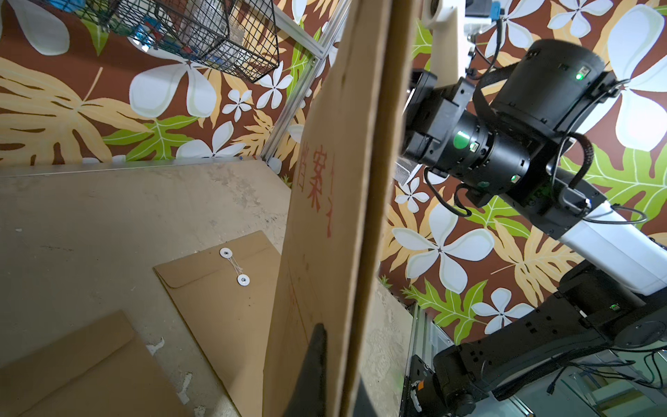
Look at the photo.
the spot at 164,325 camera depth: 33.0cm
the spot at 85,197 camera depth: 38.8cm
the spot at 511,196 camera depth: 24.1cm
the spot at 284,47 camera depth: 63.8cm
